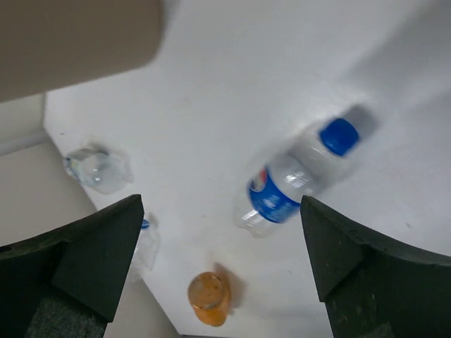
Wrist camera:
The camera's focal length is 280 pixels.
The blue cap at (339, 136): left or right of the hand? right
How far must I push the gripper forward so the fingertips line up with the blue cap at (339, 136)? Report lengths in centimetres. 7.9
